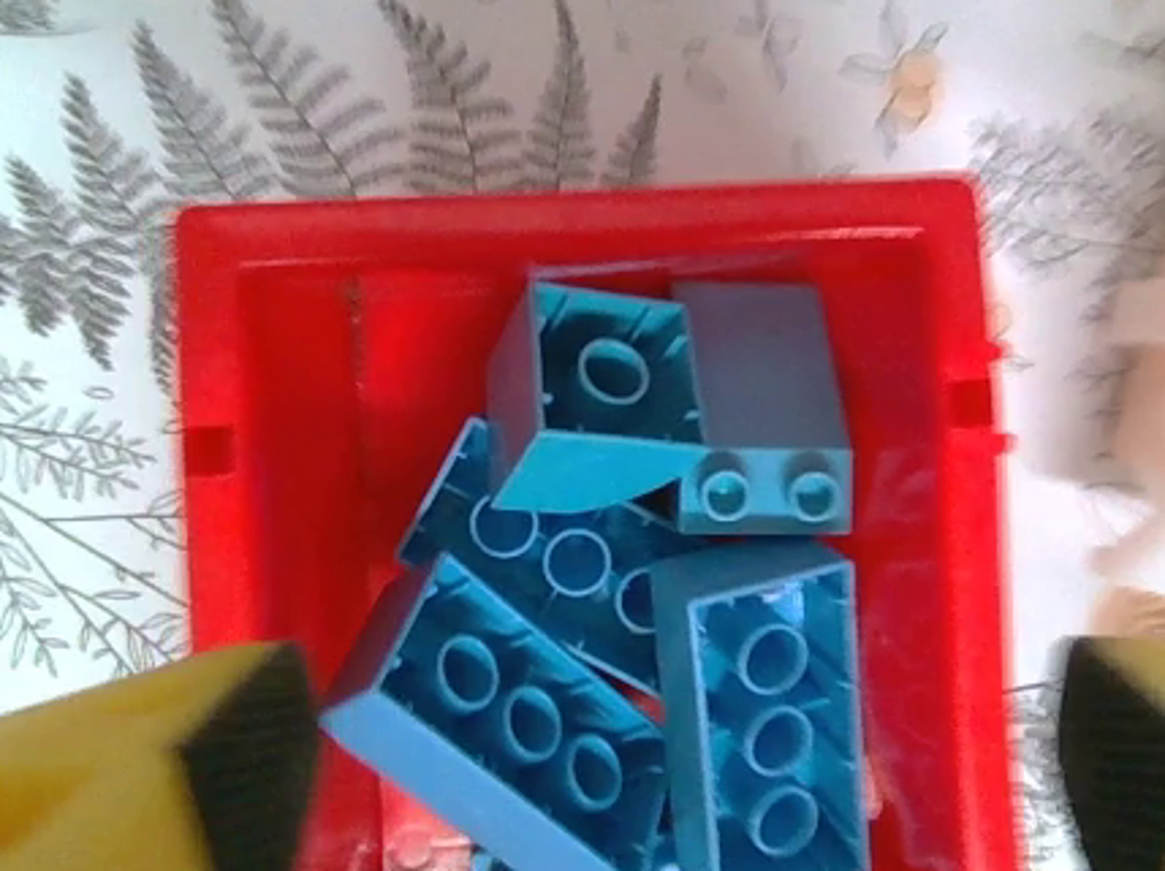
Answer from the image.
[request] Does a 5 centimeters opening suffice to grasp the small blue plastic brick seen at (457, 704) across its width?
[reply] yes
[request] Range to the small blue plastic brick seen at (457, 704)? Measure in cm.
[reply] around 18.0 centimeters
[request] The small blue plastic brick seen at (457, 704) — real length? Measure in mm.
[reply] around 65 millimeters
